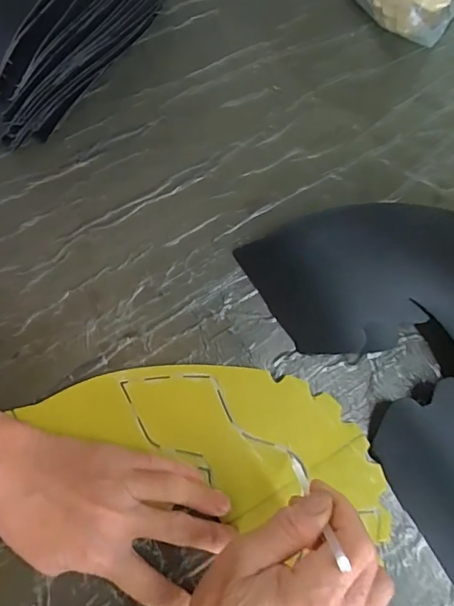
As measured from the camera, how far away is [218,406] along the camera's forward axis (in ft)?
1.195

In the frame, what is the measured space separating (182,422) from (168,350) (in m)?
0.054

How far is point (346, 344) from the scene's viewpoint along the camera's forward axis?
14.91 inches

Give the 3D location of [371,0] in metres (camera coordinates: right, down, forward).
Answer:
(0.147, -0.310, 0.453)

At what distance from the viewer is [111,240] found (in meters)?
0.386

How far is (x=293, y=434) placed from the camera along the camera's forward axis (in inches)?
14.41

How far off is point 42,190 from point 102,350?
0.152 m

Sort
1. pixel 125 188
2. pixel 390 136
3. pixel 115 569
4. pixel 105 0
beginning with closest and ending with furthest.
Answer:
pixel 115 569, pixel 105 0, pixel 125 188, pixel 390 136

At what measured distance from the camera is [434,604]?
35.5 centimetres

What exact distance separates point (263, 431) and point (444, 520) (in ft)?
0.431

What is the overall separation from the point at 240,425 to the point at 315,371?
7.2cm

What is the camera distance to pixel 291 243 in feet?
1.281

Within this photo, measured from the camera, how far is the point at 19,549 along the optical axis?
0.294m

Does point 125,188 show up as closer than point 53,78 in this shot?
No

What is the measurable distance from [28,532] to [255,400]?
172mm

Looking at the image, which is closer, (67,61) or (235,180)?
(67,61)

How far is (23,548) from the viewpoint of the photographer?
11.58 inches

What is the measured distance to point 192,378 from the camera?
366mm

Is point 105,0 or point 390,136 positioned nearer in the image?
point 105,0

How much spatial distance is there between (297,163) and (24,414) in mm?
308

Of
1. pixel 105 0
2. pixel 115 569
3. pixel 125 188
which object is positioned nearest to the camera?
pixel 115 569

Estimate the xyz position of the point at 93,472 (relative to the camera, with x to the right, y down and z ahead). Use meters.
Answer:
(-0.086, 0.104, 0.305)

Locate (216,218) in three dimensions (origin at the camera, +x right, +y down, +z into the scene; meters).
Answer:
(-0.010, -0.075, 0.402)
